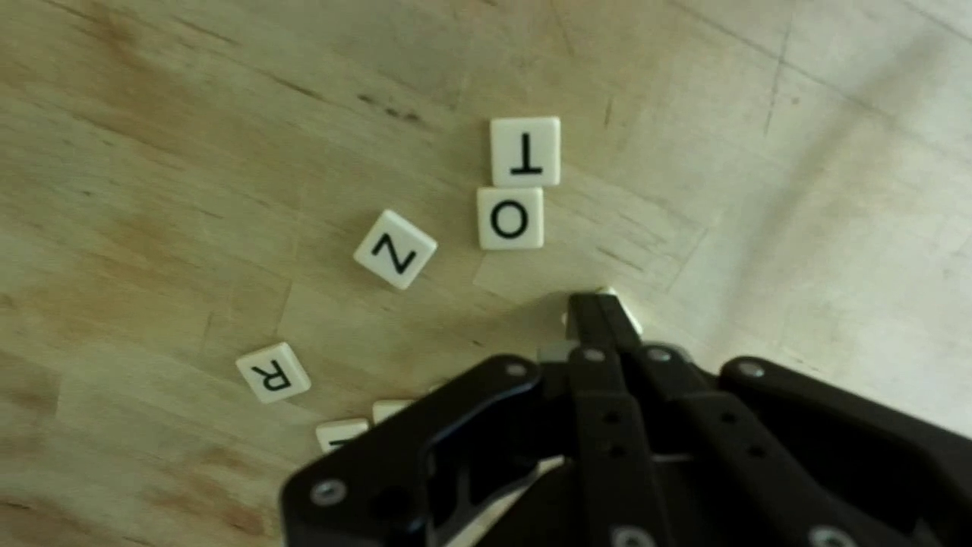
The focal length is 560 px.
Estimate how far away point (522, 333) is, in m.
0.180
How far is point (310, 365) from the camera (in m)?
0.188
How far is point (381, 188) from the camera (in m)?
0.162
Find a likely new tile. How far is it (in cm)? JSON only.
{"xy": [396, 249], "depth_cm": 16.5}
